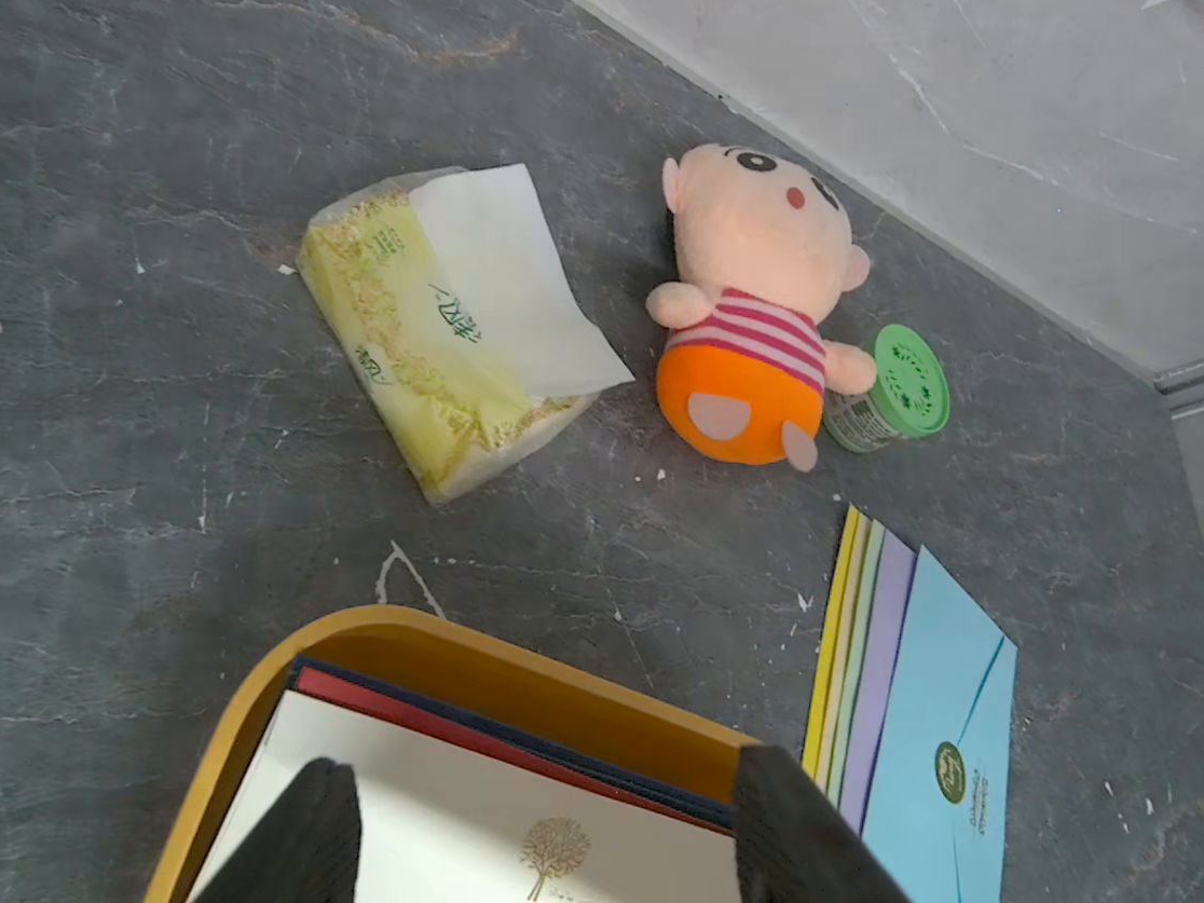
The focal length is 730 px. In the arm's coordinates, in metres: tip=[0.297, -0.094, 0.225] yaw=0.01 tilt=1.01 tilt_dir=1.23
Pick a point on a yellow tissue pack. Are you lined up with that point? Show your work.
Yellow tissue pack: pixel (431, 264)
Spot straight below the gripper: (266, 781)
Error right in the image ≈ 0.030 m
Error up in the image ≈ 0.190 m
Image right, in the arm's axes = (cos(yaw), sin(yaw)) = (cos(0.01), sin(0.01)) = (1.000, 0.010)
Image up, in the arm's axes = (-sin(yaw), cos(yaw)) = (-0.010, 1.000)
Move = error right × image right + error up × image up = 0.030 × (1.000, 0.010) + 0.190 × (-0.010, 1.000) = (0.028, 0.190) m
New position = tip + move = (0.297, -0.094) + (0.028, 0.190) = (0.325, 0.096) m
Distance to move = √(0.028² + 0.190²) = 0.192 m
Lined up (within 0.02 m)? 0.192 ≥ 0.02, so no
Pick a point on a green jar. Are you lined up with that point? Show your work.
Green jar: pixel (905, 408)
Spot straight below the gripper: (266, 781)
Error right in the image ≈ 0.334 m
Error up in the image ≈ 0.188 m
Image right, in the arm's axes = (cos(yaw), sin(yaw)) = (cos(0.01), sin(0.01)) = (1.000, 0.010)
Image up, in the arm's axes = (-sin(yaw), cos(yaw)) = (-0.010, 1.000)
Move = error right × image right + error up × image up = 0.334 × (1.000, 0.010) + 0.188 × (-0.010, 1.000) = (0.332, 0.191) m
New position = tip + move = (0.297, -0.094) + (0.332, 0.191) = (0.629, 0.097) m
Distance to move = √(0.332² + 0.191²) = 0.383 m
Lined up (within 0.02 m)? 0.383 ≥ 0.02, so no
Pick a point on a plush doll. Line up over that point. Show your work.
Plush doll: pixel (761, 228)
Spot straight below the gripper: (266, 781)
Error right in the image ≈ 0.197 m
Error up in the image ≈ 0.244 m
Image right, in the arm's axes = (cos(yaw), sin(yaw)) = (cos(0.01), sin(0.01)) = (1.000, 0.010)
Image up, in the arm's axes = (-sin(yaw), cos(yaw)) = (-0.010, 1.000)
Move = error right × image right + error up × image up = 0.197 × (1.000, 0.010) + 0.244 × (-0.010, 1.000) = (0.195, 0.246) m
New position = tip + move = (0.297, -0.094) + (0.195, 0.246) = (0.492, 0.152) m
Distance to move = √(0.195² + 0.246²) = 0.314 m
Lined up before the move (within 0.02 m)? 0.314 ≥ 0.02, so no
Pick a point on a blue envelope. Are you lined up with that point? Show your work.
Blue envelope: pixel (941, 772)
Spot straight below the gripper: (266, 781)
Error right in the image ≈ 0.371 m
Error up in the image ≈ 0.000 m
Image right, in the arm's axes = (cos(yaw), sin(yaw)) = (cos(0.01), sin(0.01)) = (1.000, 0.010)
Image up, in the arm's axes = (-sin(yaw), cos(yaw)) = (-0.010, 1.000)
Move = error right × image right + error up × image up = 0.371 × (1.000, 0.010) + 0.000 × (-0.010, 1.000) = (0.371, 0.004) m
New position = tip + move = (0.297, -0.094) + (0.371, 0.004) = (0.668, -0.090) m
Distance to move = √(0.371² + 0.004²) = 0.371 m
Lined up (within 0.02 m)? 0.371 ≥ 0.02, so no
